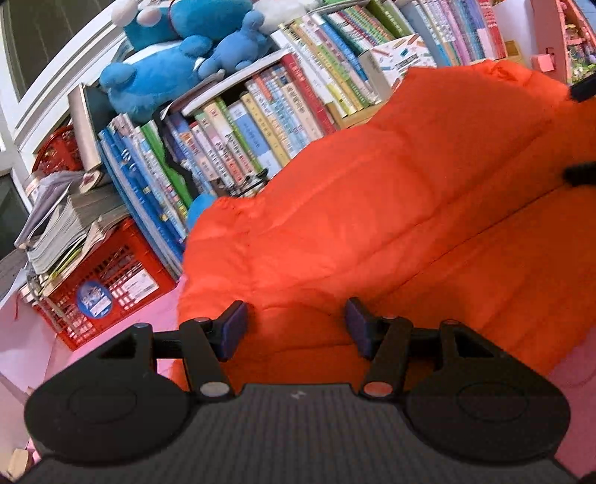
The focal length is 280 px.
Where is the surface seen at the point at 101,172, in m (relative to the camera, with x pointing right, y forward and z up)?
(-0.319, 0.362, 0.111)

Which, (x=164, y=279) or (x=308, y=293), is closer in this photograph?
(x=308, y=293)

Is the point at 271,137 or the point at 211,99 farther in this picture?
the point at 271,137

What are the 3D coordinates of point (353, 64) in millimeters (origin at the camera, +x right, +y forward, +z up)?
(100, 419, 314)

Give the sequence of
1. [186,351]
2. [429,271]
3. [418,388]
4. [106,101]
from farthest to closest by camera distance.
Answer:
[106,101]
[429,271]
[186,351]
[418,388]

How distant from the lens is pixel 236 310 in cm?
12.7

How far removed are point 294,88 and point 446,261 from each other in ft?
1.23

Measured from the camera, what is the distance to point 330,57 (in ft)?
1.35

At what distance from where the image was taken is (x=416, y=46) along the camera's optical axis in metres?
0.36

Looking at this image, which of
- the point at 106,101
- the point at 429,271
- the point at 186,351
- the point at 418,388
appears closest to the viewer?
the point at 418,388

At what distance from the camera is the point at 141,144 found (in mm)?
367

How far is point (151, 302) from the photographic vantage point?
1.371ft

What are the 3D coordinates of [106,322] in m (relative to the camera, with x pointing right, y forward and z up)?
(-0.372, 0.431, -0.159)

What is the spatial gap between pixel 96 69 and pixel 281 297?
28.08 inches

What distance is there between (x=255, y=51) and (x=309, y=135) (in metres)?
0.17

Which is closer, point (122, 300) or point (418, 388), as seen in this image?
point (418, 388)

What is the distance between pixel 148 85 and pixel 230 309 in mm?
403

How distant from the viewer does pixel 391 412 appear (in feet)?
0.16

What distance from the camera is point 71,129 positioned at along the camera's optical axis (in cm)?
34.7

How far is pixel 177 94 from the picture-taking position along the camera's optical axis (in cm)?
37.6

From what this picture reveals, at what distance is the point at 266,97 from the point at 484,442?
463mm

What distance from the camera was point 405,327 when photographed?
0.09m
